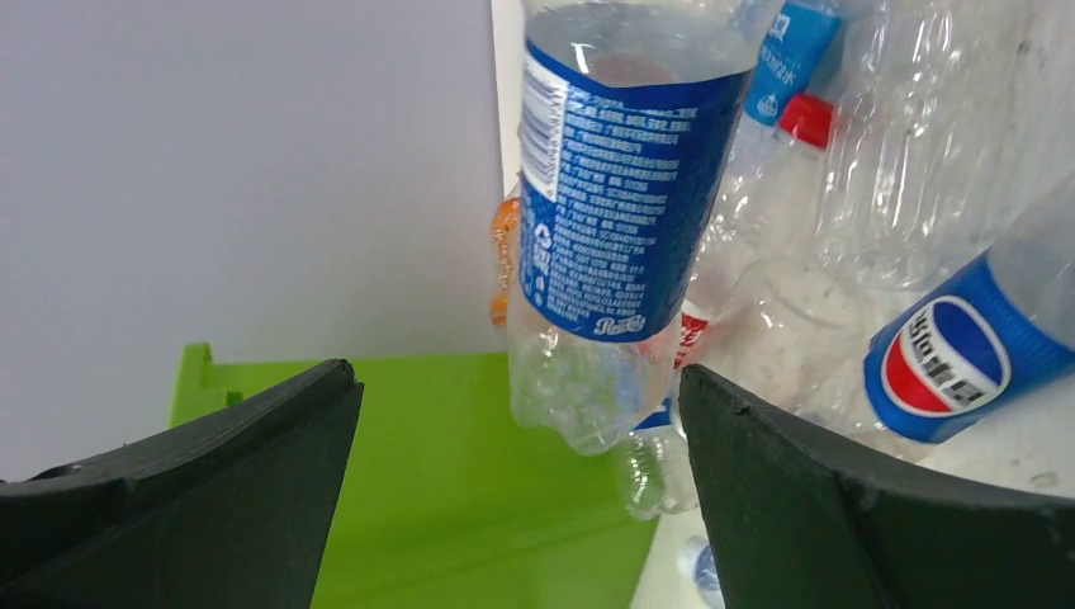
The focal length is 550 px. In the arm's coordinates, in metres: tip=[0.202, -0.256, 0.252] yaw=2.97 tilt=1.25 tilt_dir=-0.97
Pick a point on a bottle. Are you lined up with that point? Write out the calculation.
Bottle: pixel (979, 345)
Going straight down, the gripper lands at: (641, 360)
Error right in the picture ≈ 0.020 m
Error up in the picture ≈ -0.004 m
Picture right, in the arm's axes = (cos(yaw), sin(yaw)) = (cos(2.97), sin(2.97)) = (-0.985, 0.171)
Picture up, in the arm's axes = (-sin(yaw), cos(yaw)) = (-0.171, -0.985)
Move = error right · picture right + error up · picture up = 0.020 · (-0.985, 0.171) + (-0.004) · (-0.171, -0.985) = (-0.019, 0.007) m
Target = tip + move = (0.202, -0.256) + (-0.019, 0.007) = (0.183, -0.249) m
Length of the move = √((-0.019)² + 0.007²) = 0.02025 m
Lined up (within 0.02 m)? 0.02025 ≥ 0.02, so no
